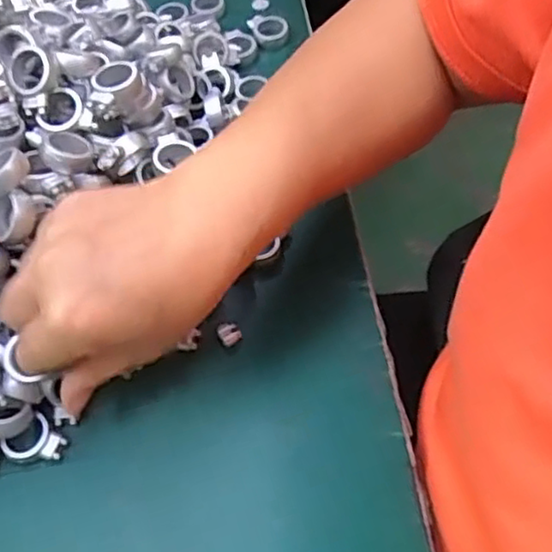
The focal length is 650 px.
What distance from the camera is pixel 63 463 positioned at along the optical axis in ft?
1.077

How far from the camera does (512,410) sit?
241 millimetres

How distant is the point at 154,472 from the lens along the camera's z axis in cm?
32.3

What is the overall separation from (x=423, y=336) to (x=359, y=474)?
172 millimetres

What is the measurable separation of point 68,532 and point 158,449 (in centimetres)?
5.7

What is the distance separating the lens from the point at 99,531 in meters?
0.309

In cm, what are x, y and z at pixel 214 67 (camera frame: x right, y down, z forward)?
(-4.4, -14.4, 44.3)

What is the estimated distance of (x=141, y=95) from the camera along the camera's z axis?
0.341 metres

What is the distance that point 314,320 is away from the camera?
369 millimetres

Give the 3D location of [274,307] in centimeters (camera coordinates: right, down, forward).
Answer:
(-0.2, 1.8, 37.3)

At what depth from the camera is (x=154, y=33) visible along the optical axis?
0.436 meters

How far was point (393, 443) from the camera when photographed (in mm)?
331

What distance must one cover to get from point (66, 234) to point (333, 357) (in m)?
0.160

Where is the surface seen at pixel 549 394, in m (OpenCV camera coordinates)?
(0.091, 0.040, 0.225)

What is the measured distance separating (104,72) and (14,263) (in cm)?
11.0

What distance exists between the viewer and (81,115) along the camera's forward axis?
0.332 metres

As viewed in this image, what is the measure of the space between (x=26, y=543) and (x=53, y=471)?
0.035m
